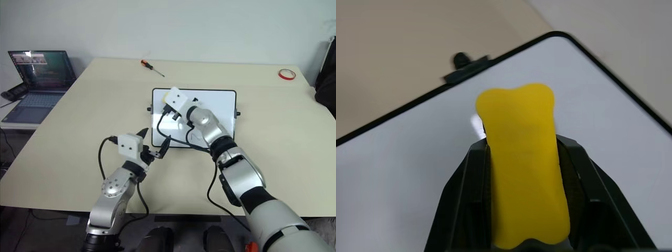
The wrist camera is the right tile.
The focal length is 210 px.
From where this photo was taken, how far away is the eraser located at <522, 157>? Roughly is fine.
Seen from the camera, the eraser located at <522, 157> lies at a depth of 0.08 m.
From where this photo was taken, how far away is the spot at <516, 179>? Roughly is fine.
Seen from the camera, the spot at <516, 179> lies at a depth of 0.08 m.
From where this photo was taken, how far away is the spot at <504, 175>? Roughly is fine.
Seen from the camera, the spot at <504, 175> lies at a depth of 0.08 m.
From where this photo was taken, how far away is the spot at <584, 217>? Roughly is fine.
Seen from the camera, the spot at <584, 217> lies at a depth of 0.06 m.
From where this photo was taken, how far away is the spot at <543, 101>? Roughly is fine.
Seen from the camera, the spot at <543, 101> lies at a depth of 0.09 m.
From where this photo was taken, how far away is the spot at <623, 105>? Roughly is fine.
Seen from the camera, the spot at <623, 105> lies at a depth of 0.11 m.
